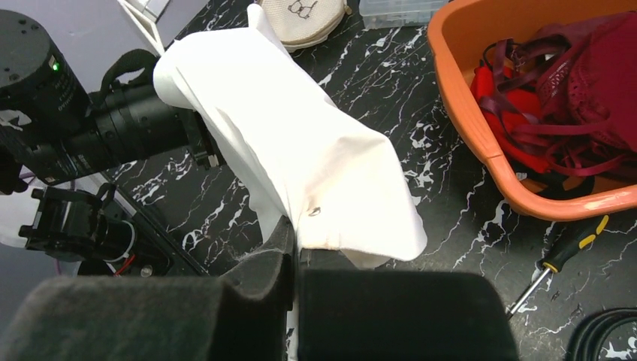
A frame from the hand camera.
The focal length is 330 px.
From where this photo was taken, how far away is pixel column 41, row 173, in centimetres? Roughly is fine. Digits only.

23

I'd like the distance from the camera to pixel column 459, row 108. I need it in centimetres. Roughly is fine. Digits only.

33

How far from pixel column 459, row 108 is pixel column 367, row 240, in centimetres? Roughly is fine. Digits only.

26

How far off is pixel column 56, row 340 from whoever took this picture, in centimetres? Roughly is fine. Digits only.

3

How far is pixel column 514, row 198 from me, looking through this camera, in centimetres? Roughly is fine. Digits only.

28

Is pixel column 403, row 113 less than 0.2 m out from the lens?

No

